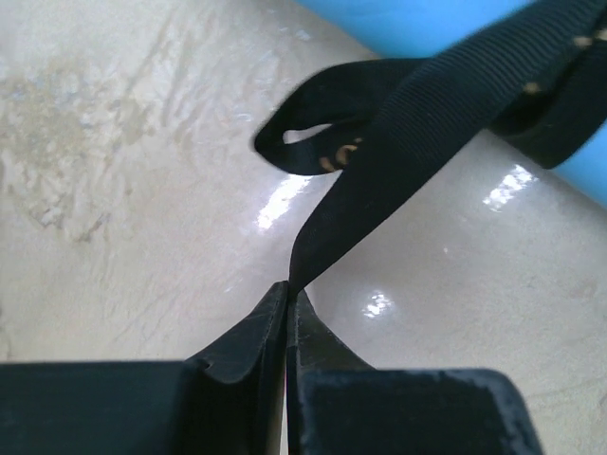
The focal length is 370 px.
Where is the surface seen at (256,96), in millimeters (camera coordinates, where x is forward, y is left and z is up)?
(154, 22, 56)

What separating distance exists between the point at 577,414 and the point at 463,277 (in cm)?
7.9

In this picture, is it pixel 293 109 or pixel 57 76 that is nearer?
pixel 293 109

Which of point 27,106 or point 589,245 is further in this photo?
point 27,106

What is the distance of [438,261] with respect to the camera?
0.154 metres

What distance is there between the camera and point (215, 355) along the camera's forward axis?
0.078 m

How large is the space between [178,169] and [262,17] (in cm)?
7.5

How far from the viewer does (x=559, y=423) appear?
160mm

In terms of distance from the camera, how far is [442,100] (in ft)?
0.266

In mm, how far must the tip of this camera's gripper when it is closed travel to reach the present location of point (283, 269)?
26

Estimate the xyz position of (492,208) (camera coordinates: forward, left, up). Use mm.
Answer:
(143, -71, 9)

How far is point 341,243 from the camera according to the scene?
115mm

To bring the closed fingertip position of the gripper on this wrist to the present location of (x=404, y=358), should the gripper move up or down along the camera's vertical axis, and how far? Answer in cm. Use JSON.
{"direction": "down", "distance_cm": 3.5}

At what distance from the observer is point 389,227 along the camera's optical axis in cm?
15.5

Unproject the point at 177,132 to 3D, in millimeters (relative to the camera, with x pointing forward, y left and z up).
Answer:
(167, 60, 45)

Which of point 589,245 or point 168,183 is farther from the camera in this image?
point 168,183

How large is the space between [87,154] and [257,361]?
0.160 m

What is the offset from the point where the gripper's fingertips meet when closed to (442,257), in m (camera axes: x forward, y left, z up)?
(0.005, -0.063, 0.013)

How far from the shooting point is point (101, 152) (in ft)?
0.589

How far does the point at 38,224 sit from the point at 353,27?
7.79 inches

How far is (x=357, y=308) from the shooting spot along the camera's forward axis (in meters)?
0.169

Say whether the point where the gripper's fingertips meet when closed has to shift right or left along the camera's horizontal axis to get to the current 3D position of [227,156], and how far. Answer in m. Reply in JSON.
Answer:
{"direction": "left", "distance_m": 0.029}

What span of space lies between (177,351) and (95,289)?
5.8 cm

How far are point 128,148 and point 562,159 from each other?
174 millimetres

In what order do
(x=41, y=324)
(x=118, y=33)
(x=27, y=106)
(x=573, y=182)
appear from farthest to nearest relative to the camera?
(x=41, y=324), (x=27, y=106), (x=118, y=33), (x=573, y=182)

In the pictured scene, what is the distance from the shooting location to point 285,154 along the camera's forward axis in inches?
5.32

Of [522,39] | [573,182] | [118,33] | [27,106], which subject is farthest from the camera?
[27,106]
